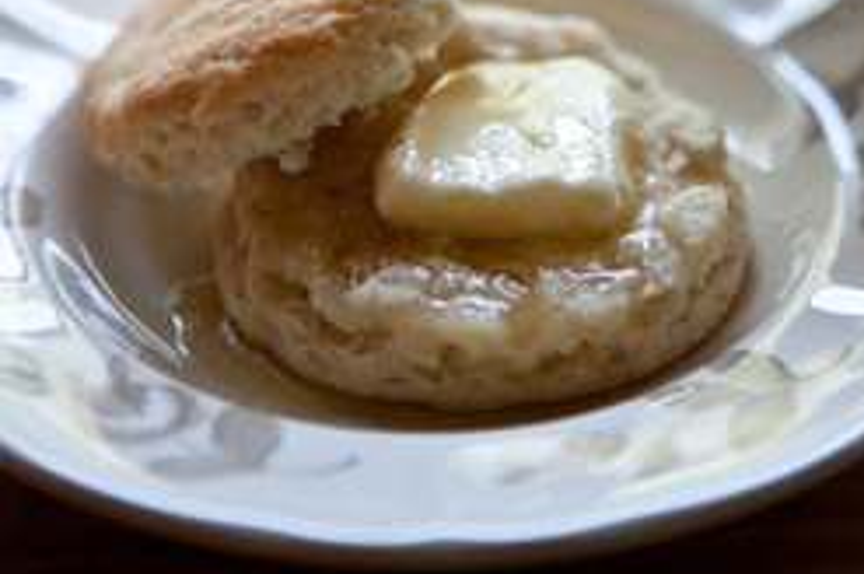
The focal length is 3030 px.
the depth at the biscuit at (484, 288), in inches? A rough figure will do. about 15 inches
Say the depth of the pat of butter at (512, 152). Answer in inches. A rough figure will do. about 15 inches
